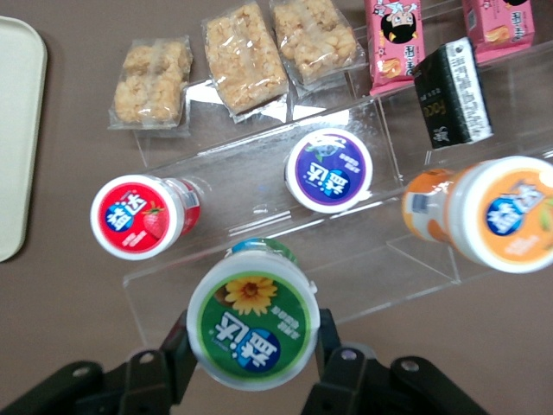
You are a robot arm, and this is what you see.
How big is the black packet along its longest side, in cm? It comes to about 7 cm.
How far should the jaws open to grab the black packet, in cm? 5 cm or so.
